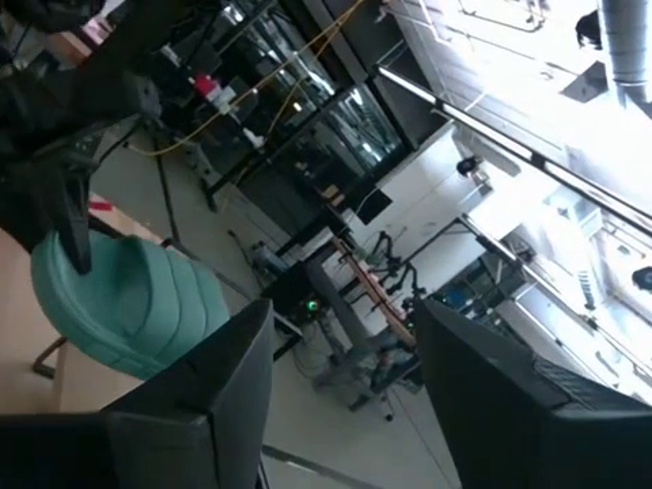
Query: I'd like the distance from the camera to the surface at (x=250, y=150). No need to be exact.
Result: 4.8 m.
Query: So how far away from us is the surface at (x=243, y=91) in this picture? No need to be exact.
Result: 4.5 m.
Query: Assess if the surface at (x=334, y=467) is at a larger distance from the camera than the surface at (x=447, y=147).
Result: Nope.
Query: Can you estimate how far the surface at (x=334, y=467) is from the surface at (x=253, y=284)? No need to be exact.
Result: 1.8 m.
Query: the surface at (x=237, y=428) further from lens than the surface at (x=227, y=200)
Result: Nope.
